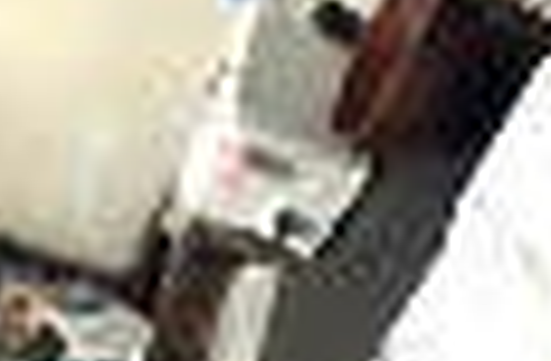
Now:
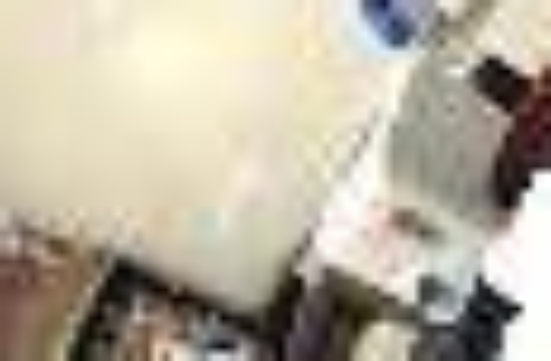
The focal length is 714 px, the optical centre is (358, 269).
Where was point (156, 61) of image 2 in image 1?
[3, 28]
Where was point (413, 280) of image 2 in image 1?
[271, 215]
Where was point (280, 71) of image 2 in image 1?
[127, 22]
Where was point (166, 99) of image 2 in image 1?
[15, 65]
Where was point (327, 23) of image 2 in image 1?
out of view
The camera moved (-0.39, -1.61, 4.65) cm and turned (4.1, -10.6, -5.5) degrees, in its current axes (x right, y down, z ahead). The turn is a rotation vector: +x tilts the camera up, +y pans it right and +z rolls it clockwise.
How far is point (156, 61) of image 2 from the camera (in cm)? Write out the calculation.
In image 1: (3, 28)
Lens distortion: too large to triangulate
Depth by eye ≈ 132.4 cm
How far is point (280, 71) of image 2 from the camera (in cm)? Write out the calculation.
In image 1: (127, 22)
Lens distortion: too large to triangulate
Depth by eye ≈ 122.0 cm
